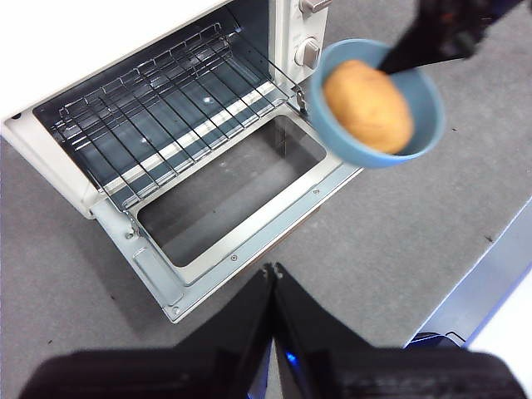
### Which is more near to the fingers, the bowl located at (x=421, y=99) or the tan-orange potato located at (x=366, y=105)?
the tan-orange potato

